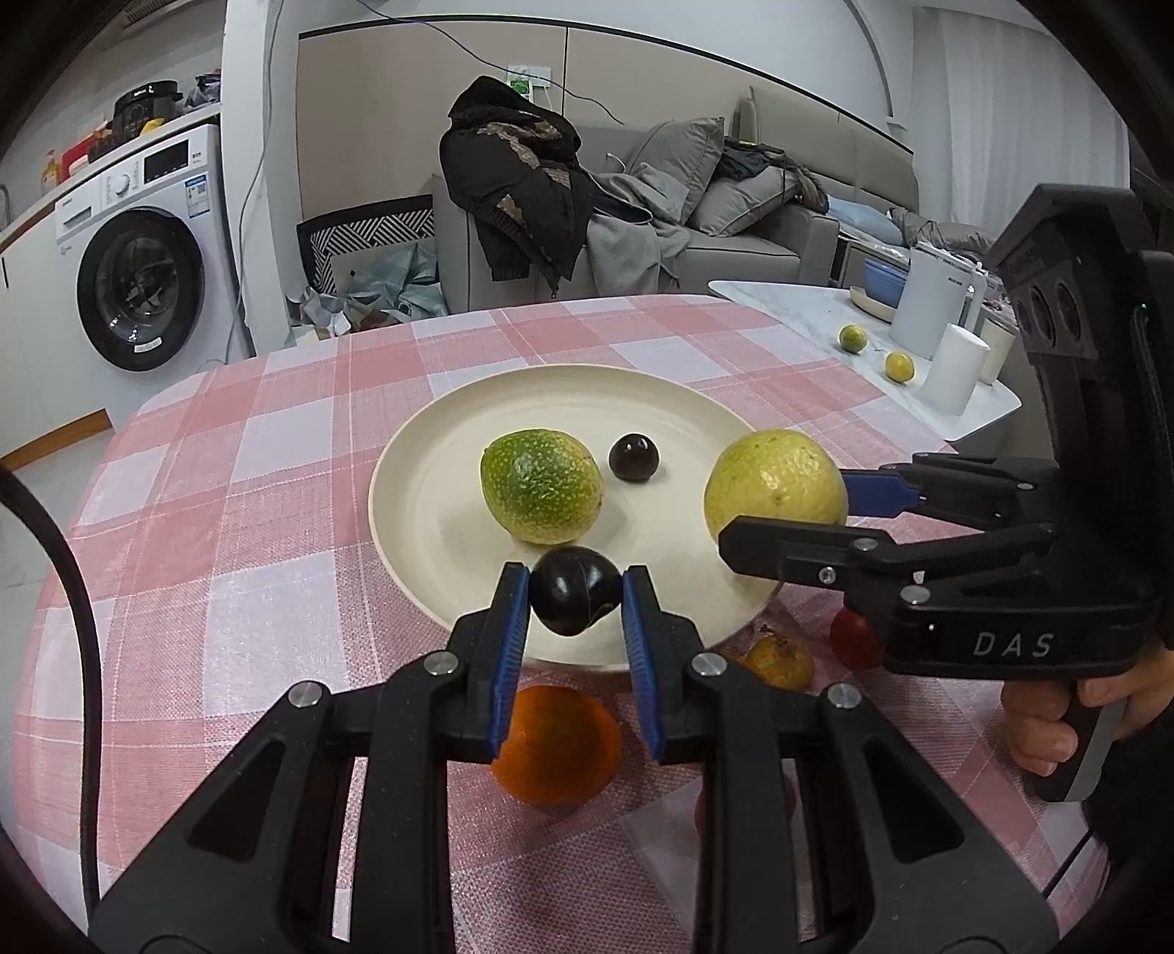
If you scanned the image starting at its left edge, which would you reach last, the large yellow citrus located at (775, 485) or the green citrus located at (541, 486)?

the large yellow citrus

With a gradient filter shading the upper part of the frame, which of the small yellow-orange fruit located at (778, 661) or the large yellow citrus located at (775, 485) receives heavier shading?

the large yellow citrus

